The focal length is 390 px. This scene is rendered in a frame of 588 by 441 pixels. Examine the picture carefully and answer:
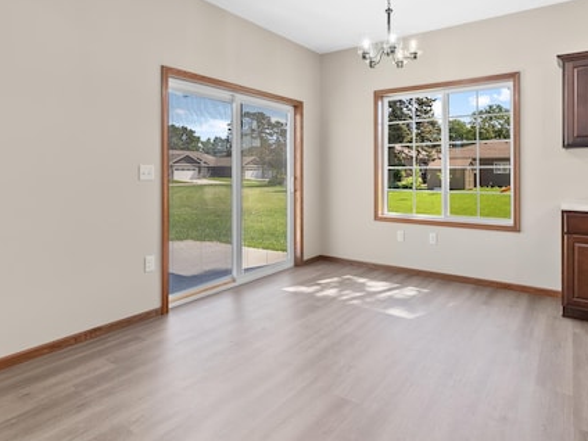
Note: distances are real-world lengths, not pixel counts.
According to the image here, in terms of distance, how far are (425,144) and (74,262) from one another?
3.83 m

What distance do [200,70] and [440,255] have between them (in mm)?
3331

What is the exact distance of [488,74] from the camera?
401 cm

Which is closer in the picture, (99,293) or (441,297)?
(99,293)

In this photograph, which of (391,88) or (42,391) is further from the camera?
(391,88)

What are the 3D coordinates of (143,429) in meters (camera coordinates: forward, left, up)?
(2.08, 0.72, -1.01)

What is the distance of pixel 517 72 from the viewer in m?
3.82

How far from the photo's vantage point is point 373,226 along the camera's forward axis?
5.11m

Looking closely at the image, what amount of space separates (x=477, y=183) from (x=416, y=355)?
2.45m

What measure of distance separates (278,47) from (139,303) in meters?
3.25

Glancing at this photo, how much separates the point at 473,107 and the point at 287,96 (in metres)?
2.25

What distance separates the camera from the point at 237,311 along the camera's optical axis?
3.71m

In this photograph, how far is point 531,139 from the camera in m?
3.81

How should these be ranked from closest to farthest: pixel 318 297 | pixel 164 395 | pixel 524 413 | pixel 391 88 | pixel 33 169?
1. pixel 524 413
2. pixel 164 395
3. pixel 33 169
4. pixel 318 297
5. pixel 391 88

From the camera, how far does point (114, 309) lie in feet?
11.1

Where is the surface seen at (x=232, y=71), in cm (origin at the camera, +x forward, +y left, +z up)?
(417, 64, 160)

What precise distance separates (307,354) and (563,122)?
308cm

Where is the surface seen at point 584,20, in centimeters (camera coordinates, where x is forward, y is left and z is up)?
(342, -281, 194)

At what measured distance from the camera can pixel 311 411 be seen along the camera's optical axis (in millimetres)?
2155

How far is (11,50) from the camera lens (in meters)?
2.68

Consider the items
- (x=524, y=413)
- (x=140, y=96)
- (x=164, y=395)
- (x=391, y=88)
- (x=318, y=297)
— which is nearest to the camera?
(x=524, y=413)

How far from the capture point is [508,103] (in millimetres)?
4006
